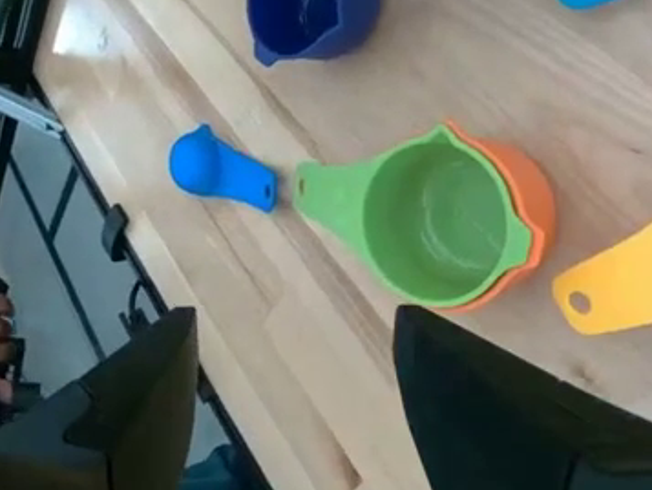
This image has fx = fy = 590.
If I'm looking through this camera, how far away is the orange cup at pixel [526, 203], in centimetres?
Depth: 26.4 centimetres.
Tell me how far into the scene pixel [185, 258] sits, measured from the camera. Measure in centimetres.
It's roughly 50.9 centimetres from the lens.
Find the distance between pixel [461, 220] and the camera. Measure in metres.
0.325 metres or so.
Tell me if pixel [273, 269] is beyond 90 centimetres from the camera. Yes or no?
no
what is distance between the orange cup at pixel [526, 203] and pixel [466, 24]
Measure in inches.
The distance is about 4.5 inches.
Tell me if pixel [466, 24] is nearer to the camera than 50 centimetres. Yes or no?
yes
